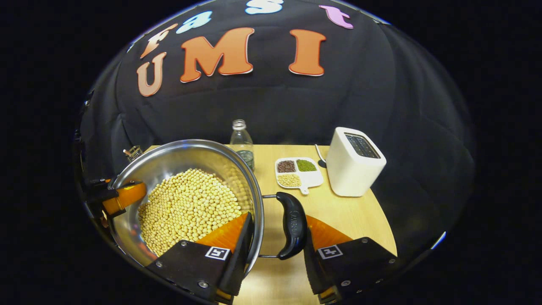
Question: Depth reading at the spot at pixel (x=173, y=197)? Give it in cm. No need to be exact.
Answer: 19 centimetres

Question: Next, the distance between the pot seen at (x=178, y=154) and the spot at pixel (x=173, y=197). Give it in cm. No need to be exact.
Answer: 8 centimetres

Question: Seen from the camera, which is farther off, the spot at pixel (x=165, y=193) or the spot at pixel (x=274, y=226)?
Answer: the spot at pixel (x=274, y=226)

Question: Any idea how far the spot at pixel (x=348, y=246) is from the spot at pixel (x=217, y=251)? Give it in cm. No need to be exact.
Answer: 8 centimetres

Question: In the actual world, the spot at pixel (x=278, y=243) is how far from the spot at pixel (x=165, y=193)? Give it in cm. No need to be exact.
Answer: 29 centimetres

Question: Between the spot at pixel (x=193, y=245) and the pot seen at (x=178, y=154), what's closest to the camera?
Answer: the spot at pixel (x=193, y=245)

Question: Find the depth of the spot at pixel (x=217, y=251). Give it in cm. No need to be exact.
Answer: 7 centimetres

